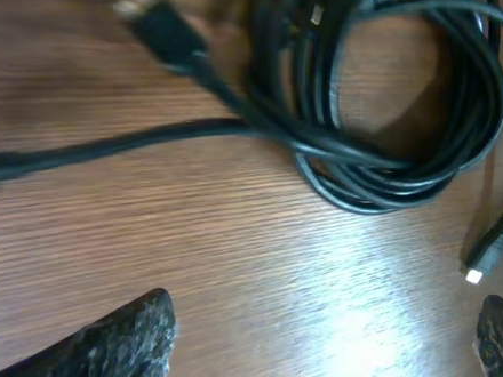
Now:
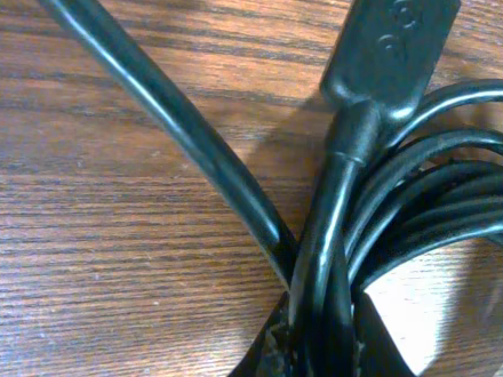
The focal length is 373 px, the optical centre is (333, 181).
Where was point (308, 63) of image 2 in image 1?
out of view
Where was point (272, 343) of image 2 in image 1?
on the gripper
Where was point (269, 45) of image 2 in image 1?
out of view
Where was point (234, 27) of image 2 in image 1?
out of view
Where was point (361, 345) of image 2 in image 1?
on the gripper
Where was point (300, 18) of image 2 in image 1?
out of view
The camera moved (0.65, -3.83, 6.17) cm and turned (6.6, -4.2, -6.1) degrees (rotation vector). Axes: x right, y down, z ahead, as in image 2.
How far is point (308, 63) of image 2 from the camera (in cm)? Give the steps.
Same point in image 1: out of view, so can't triangulate
Depth by eye ≈ 9.6 cm
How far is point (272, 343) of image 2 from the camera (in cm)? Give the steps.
Same point in image 1: it moves with the camera, so can't triangulate
Depth by eye ≈ 6.6 cm
